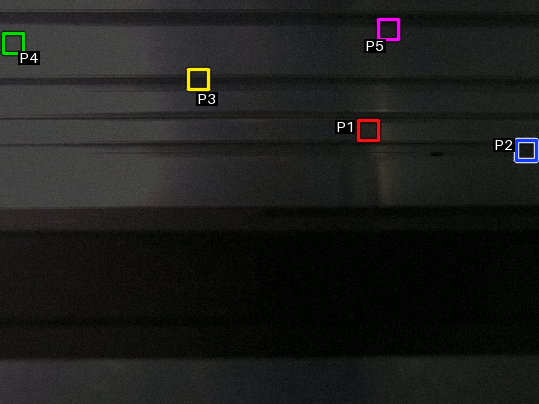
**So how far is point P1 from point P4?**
Close to 22.5 cm.

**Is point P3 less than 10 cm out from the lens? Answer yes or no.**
no

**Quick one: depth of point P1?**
Roughly 21.4 cm.

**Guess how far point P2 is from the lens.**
Point P2 sits about 21.8 cm away.

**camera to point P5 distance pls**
It's roughly 20.7 cm from the lens.

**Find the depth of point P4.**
20.0 cm, roughly.

